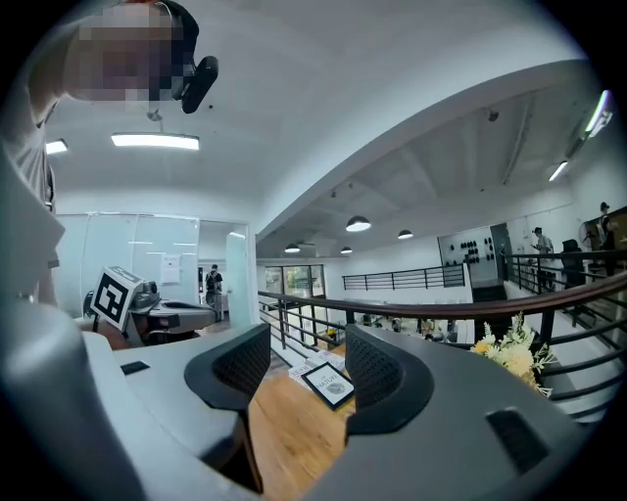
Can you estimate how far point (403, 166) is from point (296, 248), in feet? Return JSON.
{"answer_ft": 13.8}
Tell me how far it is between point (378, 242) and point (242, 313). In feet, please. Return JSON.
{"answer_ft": 22.6}
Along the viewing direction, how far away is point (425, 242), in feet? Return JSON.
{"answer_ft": 18.8}
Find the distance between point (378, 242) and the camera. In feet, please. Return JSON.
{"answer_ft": 24.0}
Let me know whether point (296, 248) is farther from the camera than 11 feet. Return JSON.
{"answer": true}
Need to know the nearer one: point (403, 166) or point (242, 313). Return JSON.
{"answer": "point (242, 313)"}
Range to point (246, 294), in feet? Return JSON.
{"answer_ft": 8.7}
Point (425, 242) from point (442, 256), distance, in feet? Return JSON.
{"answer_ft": 3.4}
